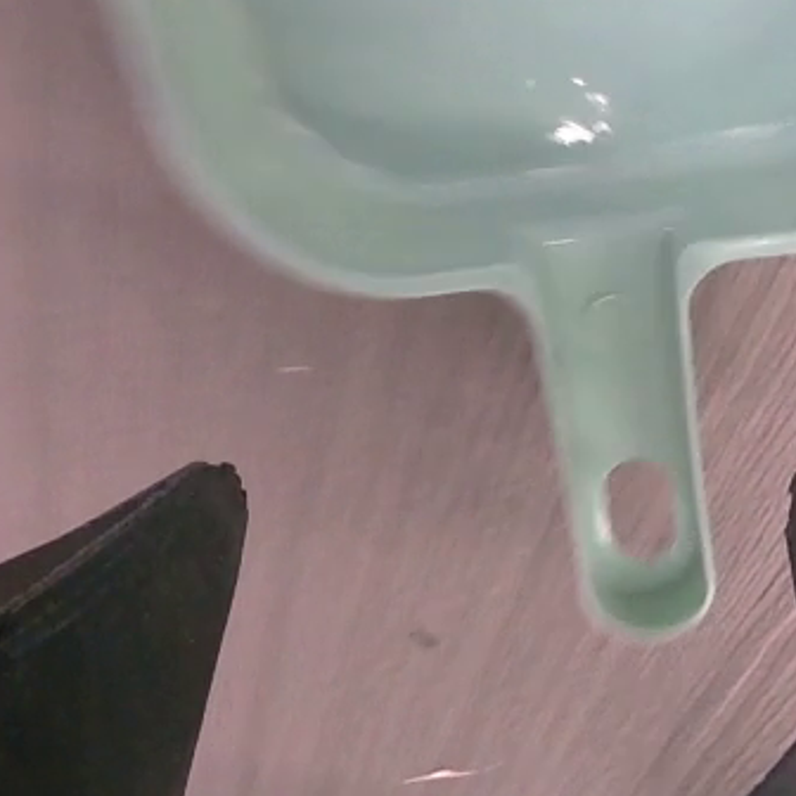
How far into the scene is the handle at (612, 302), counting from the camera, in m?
0.202 meters
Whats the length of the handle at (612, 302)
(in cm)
8.3 centimeters
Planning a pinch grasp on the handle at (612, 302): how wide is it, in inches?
1.3 inches
